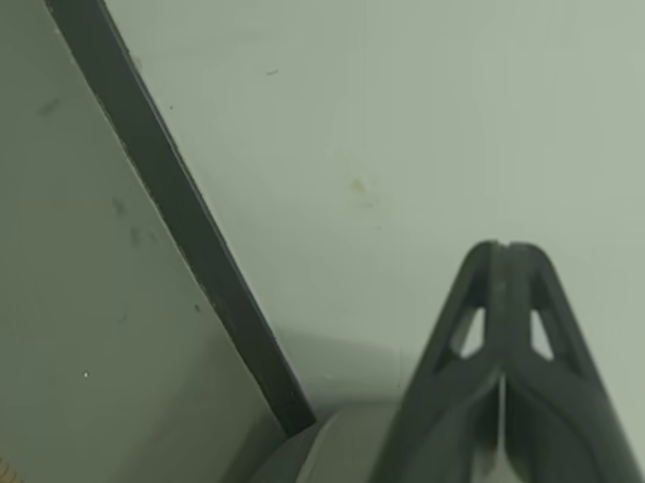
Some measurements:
**Question:** How far away does pixel x=582, y=283 sit from the point where this was shot in cm? Digits only.
**Answer:** 62.2

**Question:** How far away does pixel x=301, y=274 sit from the point where this was shot in cm? Digits only.
**Answer:** 72.3

**Question:** How far away does pixel x=552, y=228 sit from the point where this was shot in cm? Digits only.
**Answer:** 60.4

**Question:** How far away does pixel x=615, y=332 sit from the point where this was shot in cm? Digits only.
**Answer:** 64.3

**Question:** How far away does pixel x=216, y=245 sit from the point where this was shot in cm? Digits only.
**Answer:** 74.2

**Question:** How far away does pixel x=545, y=36 sit from the point where this was shot in cm? Digits only.
**Answer:** 52.0

**Question:** Between pixel x=301, y=274 and pixel x=552, y=228, how far is it in cm? Digits only.
**Answer:** 24.9

